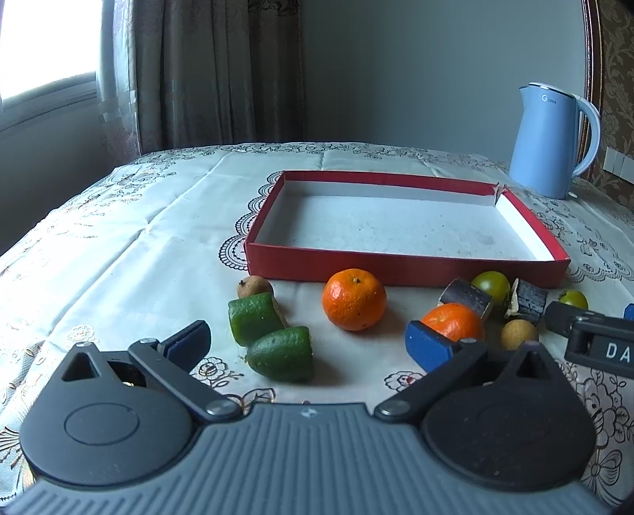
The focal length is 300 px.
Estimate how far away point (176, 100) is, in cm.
70.6
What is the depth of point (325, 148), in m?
0.625
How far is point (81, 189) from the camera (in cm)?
67.9
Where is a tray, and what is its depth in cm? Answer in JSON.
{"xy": [408, 229], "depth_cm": 31.6}
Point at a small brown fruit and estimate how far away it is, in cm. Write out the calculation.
Pixel: (254, 285)
Edge pixels: (236, 288), (270, 284)
Size in pixels = √((270 − 236)² + (288 − 284)²) = 34 px
Physical size ≈ 2.5 cm
Distance from the camera = focal length × physical size ÷ size in pixels = 300 × 2.5 ÷ 34 = 22.1 cm
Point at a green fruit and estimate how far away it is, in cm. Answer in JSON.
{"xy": [282, 355], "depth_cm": 15.4}
